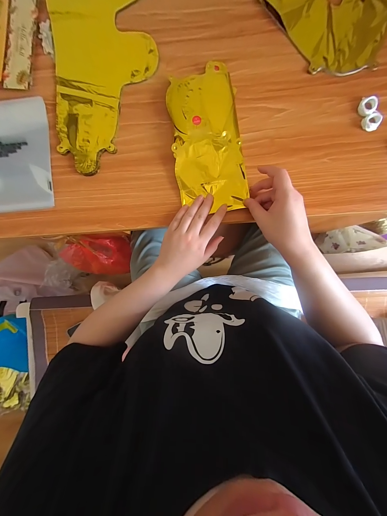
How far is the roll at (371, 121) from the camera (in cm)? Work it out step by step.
Edges: (360, 121), (381, 121)
Real span ≈ 3.8 cm
Span in the image = 381 - 360 = 21 px
Focal length ≈ 200 px
Distance = focal length * real span / span in the image = 200 * 3.8 / 21 = 36.2 cm
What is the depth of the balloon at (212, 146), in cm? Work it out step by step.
Edges: (208, 62), (232, 211)
Real span ≈ 27.0 cm
Span in the image = sqrt((232 - 208)^2 + (211 - 62)^2) = 151 px
Distance = focal length * real span / span in the image = 200 * 27.0 / 151 = 35.8 cm
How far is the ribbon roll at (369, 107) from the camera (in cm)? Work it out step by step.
Edges: (364, 97), (364, 116)
Real span ≈ 3.4 cm
Span in the image = 116 - 97 = 19 px
Distance = focal length * real span / span in the image = 200 * 3.4 / 19 = 35.8 cm
